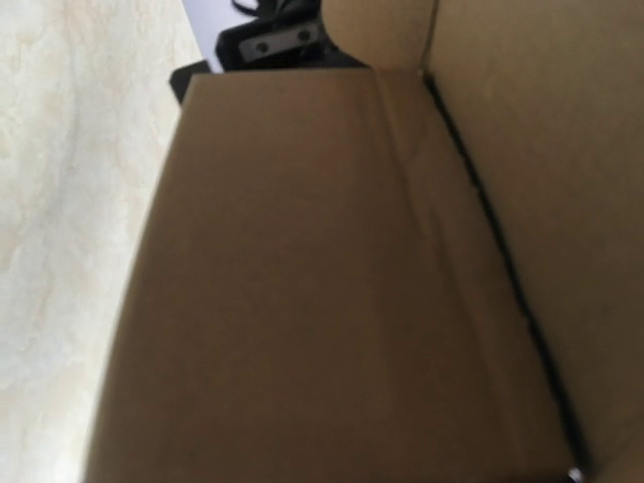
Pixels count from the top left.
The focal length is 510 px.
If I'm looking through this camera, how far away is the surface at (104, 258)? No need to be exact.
437 mm
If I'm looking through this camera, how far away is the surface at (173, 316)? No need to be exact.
67 mm
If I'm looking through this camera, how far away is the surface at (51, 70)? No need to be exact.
359 mm
